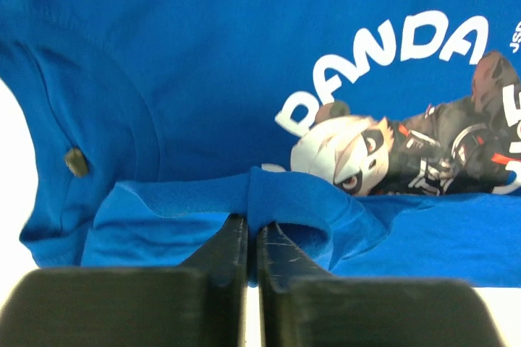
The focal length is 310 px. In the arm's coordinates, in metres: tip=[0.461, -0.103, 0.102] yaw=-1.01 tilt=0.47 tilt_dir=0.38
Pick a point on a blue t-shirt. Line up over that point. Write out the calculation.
Blue t-shirt: pixel (270, 110)
Where the gripper would land: (241, 154)
Error right in the image ≈ 0.020 m
Error up in the image ≈ 0.032 m
Image right, in the arm's axes = (cos(yaw), sin(yaw)) = (cos(-1.01), sin(-1.01)) = (0.532, -0.847)
Image up, in the arm's axes = (-sin(yaw), cos(yaw)) = (0.847, 0.532)
Move = error right × image right + error up × image up = 0.020 × (0.532, -0.847) + 0.032 × (0.847, 0.532) = (0.038, 0.000) m
Goal = tip + move = (0.461, -0.103) + (0.038, 0.000) = (0.499, -0.103) m
Distance to move = √(0.038² + 0.000²) = 0.038 m
Lined up to begin with (within 0.02 m)? 0.038 ≥ 0.02, so no
